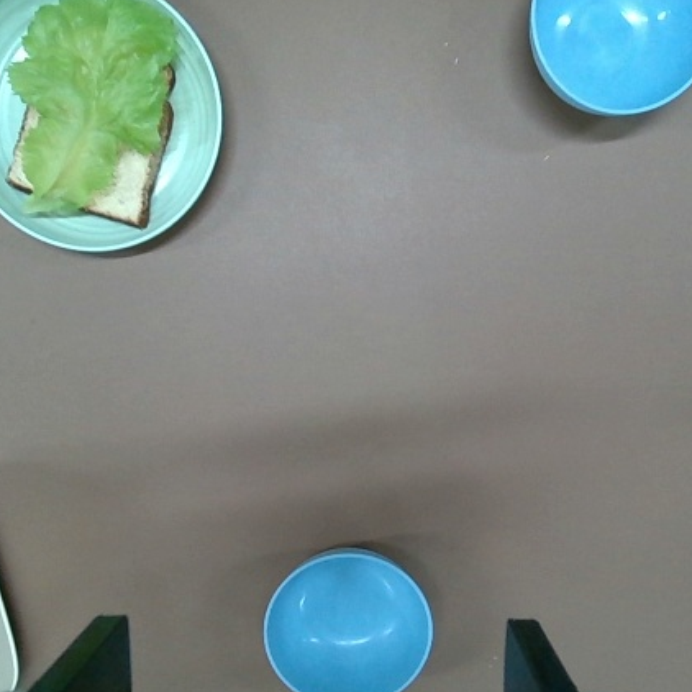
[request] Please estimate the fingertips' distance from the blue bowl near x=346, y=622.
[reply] 403 mm
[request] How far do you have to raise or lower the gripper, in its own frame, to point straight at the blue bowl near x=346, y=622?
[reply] down by 168 mm
